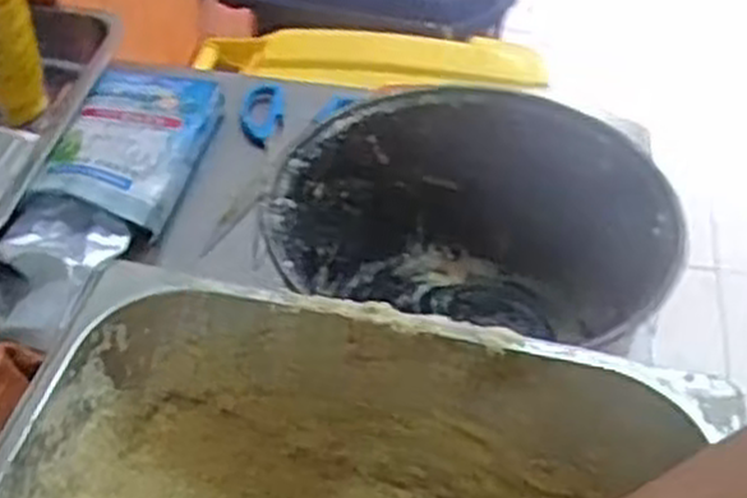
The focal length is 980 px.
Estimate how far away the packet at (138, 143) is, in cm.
78.0
